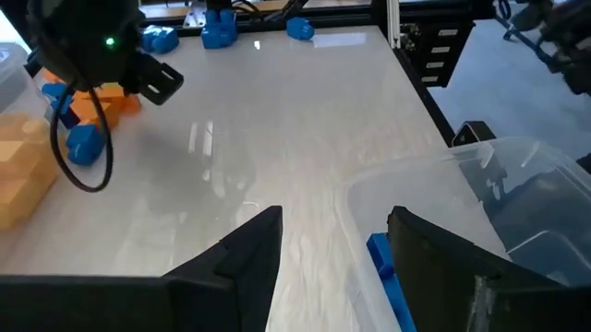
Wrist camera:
In three-dimensional space, how far apart are the point at (208,13) and the point at (480,79)?
Approx. 1.884 m.
Let me know the depth of the point at (208,13).
Approx. 0.624 m.
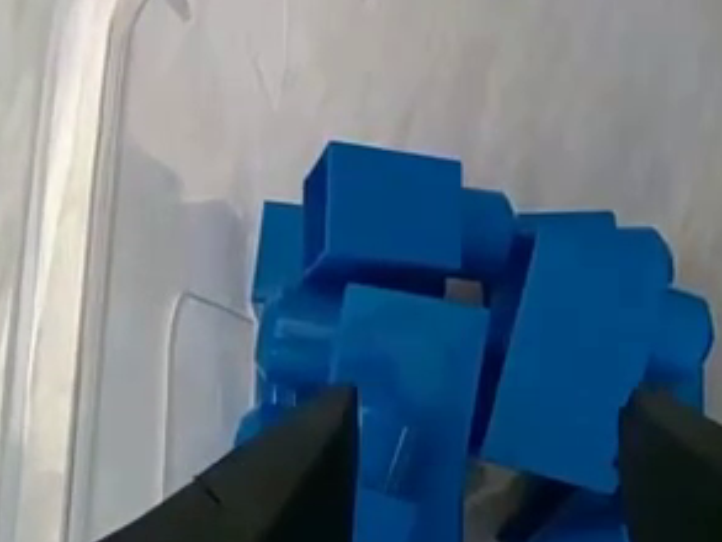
In three-dimensional space, how far apart are the point at (43,489) and the point at (459,149)?
Approx. 0.203 m.
Let me know the depth of the point at (459,149).
Approx. 0.287 m.
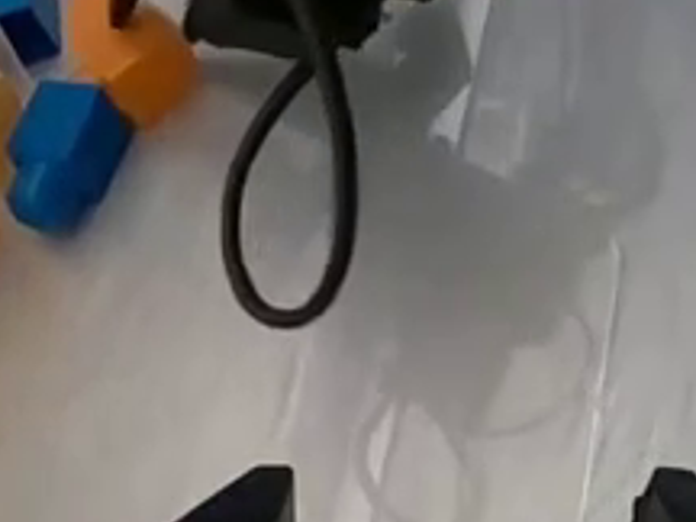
In three-dimensional space, how far apart are the point at (578,146) and the point at (381,259)?
Approx. 0.086 m.
Let me know the depth of the point at (578,146).
Approx. 0.400 m.
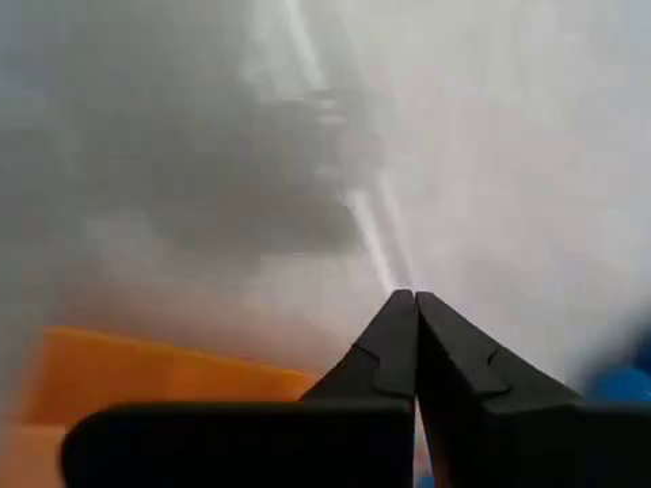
In three-dimensional space, how far apart are the point at (334,317) and the point at (250,317)?
Approx. 0.024 m.
Let me know the depth of the point at (623,239).
Approx. 0.155 m.
